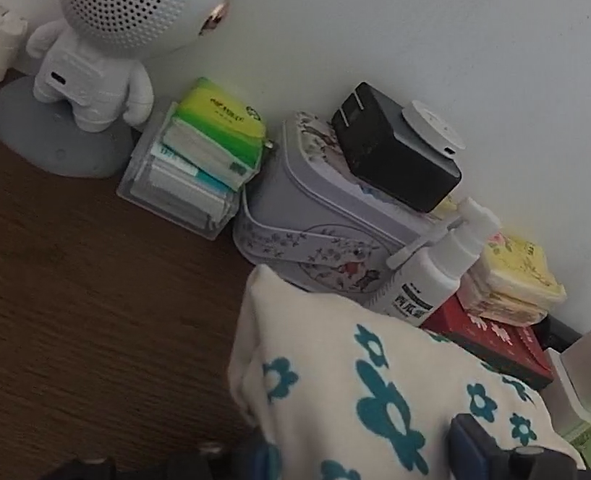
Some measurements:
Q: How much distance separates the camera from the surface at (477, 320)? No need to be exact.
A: 12 inches
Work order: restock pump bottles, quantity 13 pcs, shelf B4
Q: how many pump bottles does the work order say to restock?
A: The work order says to restock 13 pcs.
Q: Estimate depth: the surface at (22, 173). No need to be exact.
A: 9 inches
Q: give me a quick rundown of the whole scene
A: A dark wood-look surface against a pale wall, with a row of small items along the back: a white figure on a grey base, a clear plastic case with a green packet, a pale decorated tin with a black block on it, and a white pump bottle. A red box and a yellow packet sit further right. A cream cloth with teal flowers fills the lower part of the view, with dark gripper parts at the bottom edge.
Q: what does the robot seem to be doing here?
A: Handling a piece of cloth
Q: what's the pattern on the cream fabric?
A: Teal flowers
